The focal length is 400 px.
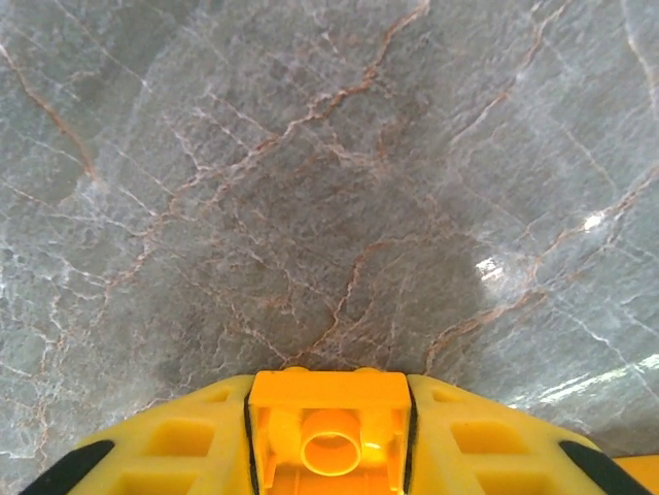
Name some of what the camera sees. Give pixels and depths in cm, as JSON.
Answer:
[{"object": "orange brick", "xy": [330, 397], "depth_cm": 8.0}]

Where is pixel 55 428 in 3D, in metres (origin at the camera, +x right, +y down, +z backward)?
(-0.070, 0.046, -0.100)

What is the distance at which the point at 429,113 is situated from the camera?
0.070 metres

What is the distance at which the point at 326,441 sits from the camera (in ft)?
0.279

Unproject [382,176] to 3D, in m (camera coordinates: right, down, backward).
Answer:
(0.009, -0.012, -0.075)

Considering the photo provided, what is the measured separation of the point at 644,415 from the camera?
0.093 metres

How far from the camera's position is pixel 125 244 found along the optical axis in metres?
0.081

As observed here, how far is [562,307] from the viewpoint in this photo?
8.4cm

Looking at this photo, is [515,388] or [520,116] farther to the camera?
[515,388]

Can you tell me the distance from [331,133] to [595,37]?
0.046m

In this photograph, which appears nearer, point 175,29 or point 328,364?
point 175,29

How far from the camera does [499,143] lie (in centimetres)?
7.2

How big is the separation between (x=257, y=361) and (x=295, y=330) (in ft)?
0.040

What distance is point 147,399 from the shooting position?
0.315 feet

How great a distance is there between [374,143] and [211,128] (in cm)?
2.9

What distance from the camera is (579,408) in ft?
0.306

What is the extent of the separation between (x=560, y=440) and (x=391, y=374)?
3.3 cm
